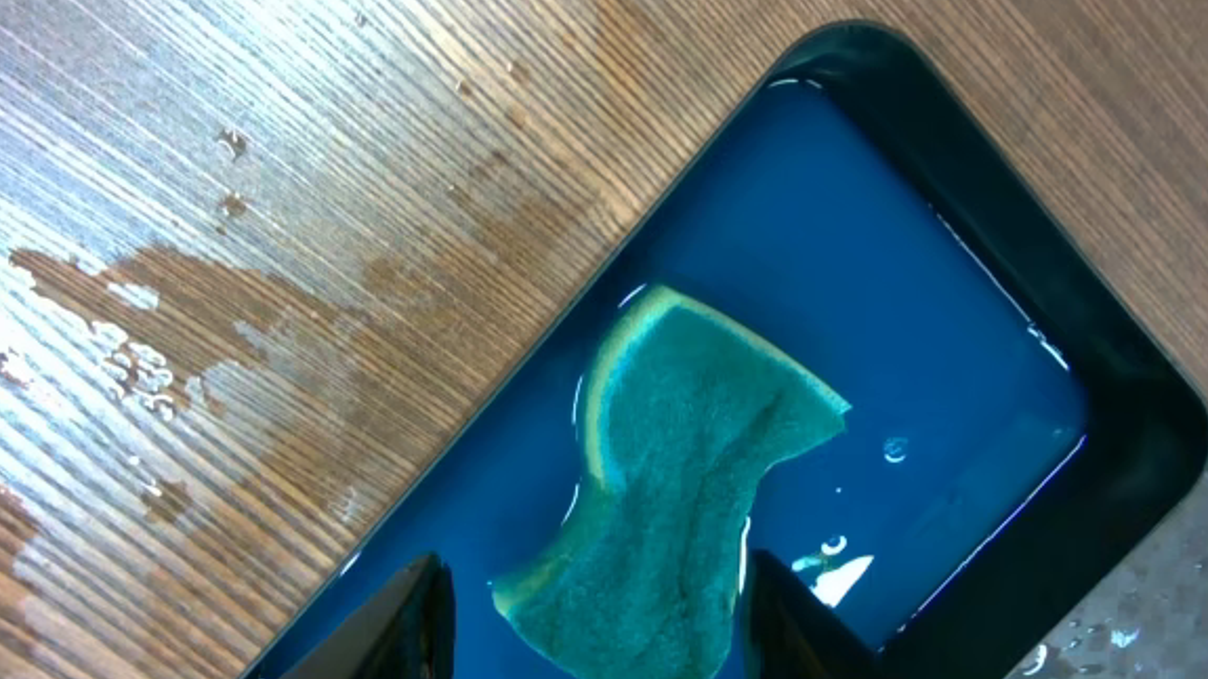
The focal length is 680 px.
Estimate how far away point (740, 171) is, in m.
0.203
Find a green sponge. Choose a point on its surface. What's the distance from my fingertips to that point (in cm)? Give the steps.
Where the fingertips would meet: pixel (590, 588), depth ≈ 9.5 cm
Green sponge: pixel (706, 406), depth ≈ 18.9 cm
Forward = object depth − fingertip depth = 18.9 − 9.5 = 9.4 cm
Right of the fingertips ≈ 3.1 cm
Down from the fingertips ≈ -1.7 cm
Distance = √(forward² + right² + down²) = √(9.4² + 3.1² + (-1.7)²) = 10.0 cm
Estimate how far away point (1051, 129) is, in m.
0.220
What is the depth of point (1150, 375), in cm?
20.4
